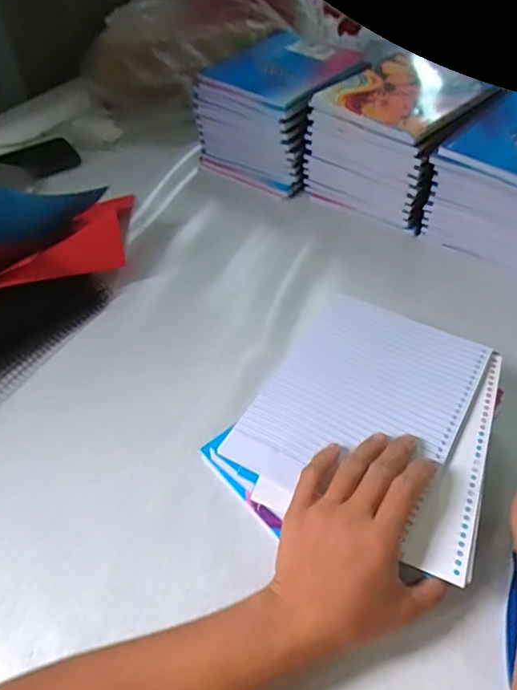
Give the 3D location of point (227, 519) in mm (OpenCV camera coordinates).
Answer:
(-24, 136, 403)

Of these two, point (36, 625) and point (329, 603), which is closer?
point (329, 603)

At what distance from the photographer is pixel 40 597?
0.366 metres

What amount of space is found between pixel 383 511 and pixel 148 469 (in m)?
0.205

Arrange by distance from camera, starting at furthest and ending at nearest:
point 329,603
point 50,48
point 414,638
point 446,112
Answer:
point 50,48 > point 446,112 > point 414,638 > point 329,603

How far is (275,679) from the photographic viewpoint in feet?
0.984

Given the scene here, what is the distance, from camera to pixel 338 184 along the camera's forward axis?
0.664 meters

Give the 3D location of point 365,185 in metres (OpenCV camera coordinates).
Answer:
(0.131, -0.194, 0.633)

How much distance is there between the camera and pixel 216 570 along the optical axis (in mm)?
378

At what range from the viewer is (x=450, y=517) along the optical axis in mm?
350

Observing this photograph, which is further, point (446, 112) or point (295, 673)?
point (446, 112)

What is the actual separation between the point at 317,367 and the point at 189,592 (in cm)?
19.6

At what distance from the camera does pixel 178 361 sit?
51.0 cm

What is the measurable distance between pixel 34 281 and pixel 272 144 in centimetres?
33.3

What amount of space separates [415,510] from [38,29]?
105.0 centimetres

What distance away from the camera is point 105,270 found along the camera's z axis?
22.28 inches

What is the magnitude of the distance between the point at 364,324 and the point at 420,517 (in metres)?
0.177

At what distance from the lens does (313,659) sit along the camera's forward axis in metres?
0.305

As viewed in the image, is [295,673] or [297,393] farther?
[297,393]

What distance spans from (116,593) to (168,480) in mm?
93

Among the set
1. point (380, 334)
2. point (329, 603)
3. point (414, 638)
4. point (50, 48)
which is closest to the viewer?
point (329, 603)

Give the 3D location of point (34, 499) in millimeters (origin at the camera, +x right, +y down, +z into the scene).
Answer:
(-180, 124, 415)

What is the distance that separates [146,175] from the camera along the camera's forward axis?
2.421 ft
